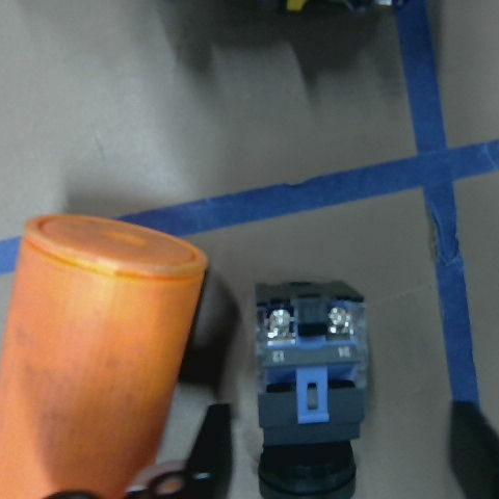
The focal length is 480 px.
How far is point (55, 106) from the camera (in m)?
0.141
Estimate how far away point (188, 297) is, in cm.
12.7
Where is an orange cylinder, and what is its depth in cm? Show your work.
Pixel: (105, 293)
Edge pixels: (1, 351), (175, 383)
Apparent span = sqrt((175 - 1)^2 + (383 - 351)^2) = 177 px
Physical span ≈ 4.4 cm
Distance from the camera = focal length * physical span / apparent span = 480 * 4.4 / 177 = 11.9 cm
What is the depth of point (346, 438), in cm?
13.3
